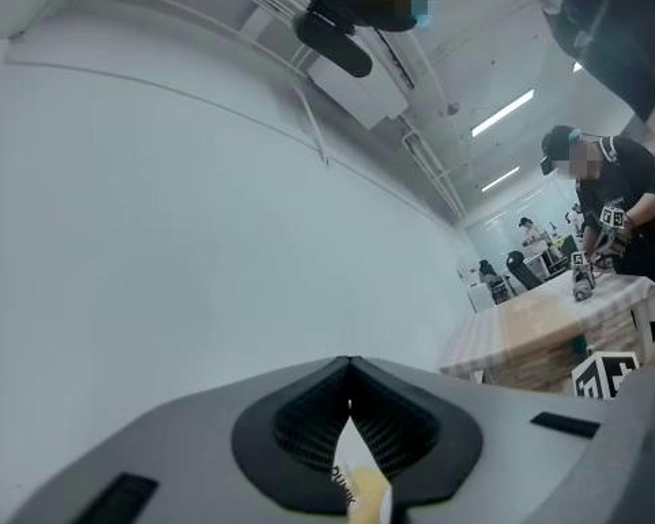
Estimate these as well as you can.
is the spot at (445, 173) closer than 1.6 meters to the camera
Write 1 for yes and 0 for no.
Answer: 0
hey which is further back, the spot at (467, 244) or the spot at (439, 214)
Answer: the spot at (467, 244)
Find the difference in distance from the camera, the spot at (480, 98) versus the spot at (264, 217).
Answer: about 1.44 meters
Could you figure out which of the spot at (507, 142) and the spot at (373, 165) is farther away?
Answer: the spot at (507, 142)
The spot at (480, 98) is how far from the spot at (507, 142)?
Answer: about 2.41 meters
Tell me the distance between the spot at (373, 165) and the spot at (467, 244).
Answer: about 5.03 meters
